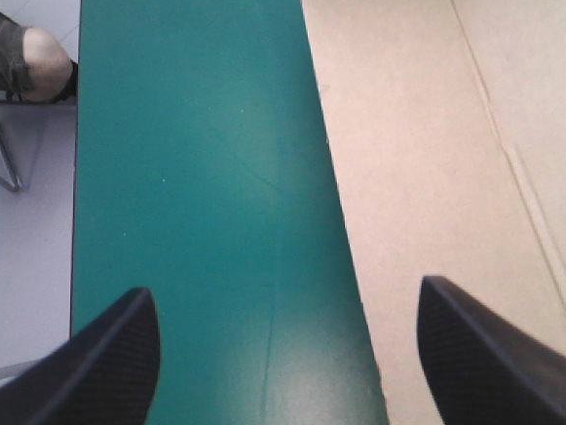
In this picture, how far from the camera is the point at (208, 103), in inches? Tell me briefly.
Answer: The point at (208, 103) sits 14 in from the camera.
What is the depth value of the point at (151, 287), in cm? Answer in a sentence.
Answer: The distance from the camera to the point at (151, 287) is 34 cm.
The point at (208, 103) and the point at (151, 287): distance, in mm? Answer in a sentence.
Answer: The vector from the point at (208, 103) to the point at (151, 287) has a length of 141 mm.
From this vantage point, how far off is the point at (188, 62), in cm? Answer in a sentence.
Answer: The estimated depth of the point at (188, 62) from the camera is 38 cm.
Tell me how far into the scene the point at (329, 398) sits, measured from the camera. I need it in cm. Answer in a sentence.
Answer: The estimated depth of the point at (329, 398) from the camera is 27 cm.
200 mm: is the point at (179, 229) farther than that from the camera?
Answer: Yes.
